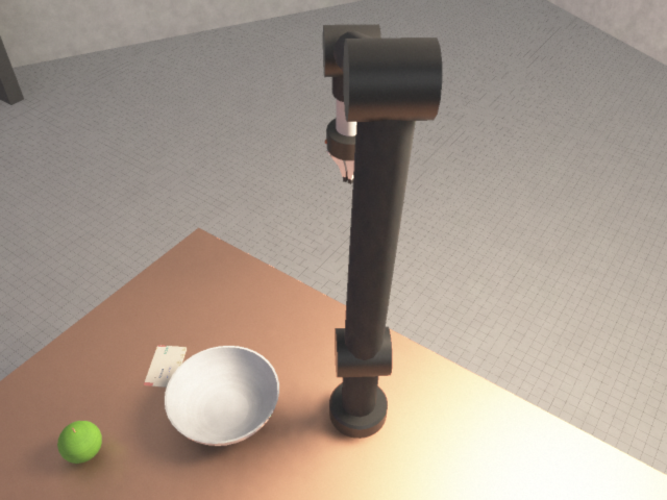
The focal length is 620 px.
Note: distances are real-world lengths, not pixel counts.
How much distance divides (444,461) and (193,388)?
1.397ft

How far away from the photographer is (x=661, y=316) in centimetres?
224.3

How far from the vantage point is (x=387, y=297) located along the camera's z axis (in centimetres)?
77.4

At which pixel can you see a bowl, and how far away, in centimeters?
(222, 395), 104.0 centimeters

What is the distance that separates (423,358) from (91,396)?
576 mm

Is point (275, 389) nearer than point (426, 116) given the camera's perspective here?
No

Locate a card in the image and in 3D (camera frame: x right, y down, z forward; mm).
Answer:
(165, 365), at (-297, 203, 1086)

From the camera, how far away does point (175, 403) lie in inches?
39.11

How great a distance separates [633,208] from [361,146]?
2.45m

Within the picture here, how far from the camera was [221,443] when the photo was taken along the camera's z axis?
3.014ft

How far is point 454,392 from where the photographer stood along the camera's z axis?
1054 millimetres

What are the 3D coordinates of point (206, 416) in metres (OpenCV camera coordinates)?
(-0.208, 0.273, 1.011)

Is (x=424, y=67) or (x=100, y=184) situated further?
(x=100, y=184)

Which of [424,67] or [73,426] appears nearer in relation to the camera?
[424,67]

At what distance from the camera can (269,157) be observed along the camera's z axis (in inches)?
115.04

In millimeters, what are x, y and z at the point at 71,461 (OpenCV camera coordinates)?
(-395, 319, 928)

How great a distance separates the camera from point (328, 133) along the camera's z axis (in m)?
0.98

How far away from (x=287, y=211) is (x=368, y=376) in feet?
5.89

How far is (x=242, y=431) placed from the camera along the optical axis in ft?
3.23
